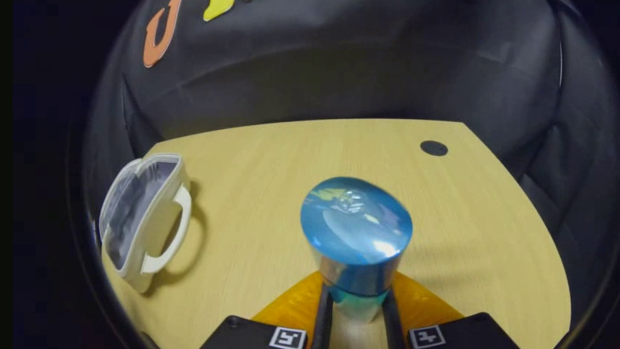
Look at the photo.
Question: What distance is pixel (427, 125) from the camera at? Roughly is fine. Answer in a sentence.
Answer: Seen from the camera, pixel (427, 125) lies at a depth of 48 cm.

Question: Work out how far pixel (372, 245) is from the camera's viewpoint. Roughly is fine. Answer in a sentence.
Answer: Pixel (372, 245) sits 7 cm from the camera.

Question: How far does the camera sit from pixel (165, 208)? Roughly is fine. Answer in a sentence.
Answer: Along the camera's viewing axis, pixel (165, 208) is 29 cm out.

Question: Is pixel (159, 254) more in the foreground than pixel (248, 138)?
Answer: Yes

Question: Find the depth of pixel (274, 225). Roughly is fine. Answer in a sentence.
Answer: The z-distance from the camera to pixel (274, 225) is 29 cm.

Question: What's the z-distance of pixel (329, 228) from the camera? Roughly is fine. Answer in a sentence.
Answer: Along the camera's viewing axis, pixel (329, 228) is 8 cm out.

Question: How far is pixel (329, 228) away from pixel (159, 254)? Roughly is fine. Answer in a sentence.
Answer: The real-world distance between pixel (329, 228) and pixel (159, 254) is approximately 32 cm.

